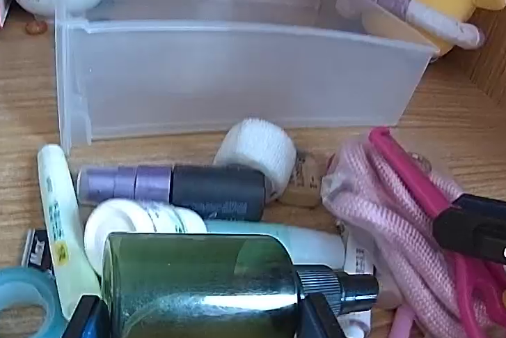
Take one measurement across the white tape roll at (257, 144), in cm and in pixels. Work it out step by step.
Real size ~ 3.6 cm
Opposite edges: (226, 134), (291, 171)
Size in the image = sqrt((291 - 226)**2 + (171 - 134)**2) = 75 px
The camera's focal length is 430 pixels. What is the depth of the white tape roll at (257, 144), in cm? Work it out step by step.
Depth = focal length * real size / size in the image = 430 * 3.6 / 75 = 20.6 cm
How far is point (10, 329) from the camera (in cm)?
15.2
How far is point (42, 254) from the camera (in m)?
0.172
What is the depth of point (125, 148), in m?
0.242
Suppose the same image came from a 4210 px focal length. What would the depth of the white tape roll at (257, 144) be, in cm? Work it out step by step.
Depth = focal length * real size / size in the image = 4210 * 3.6 / 75 = 202.1 cm
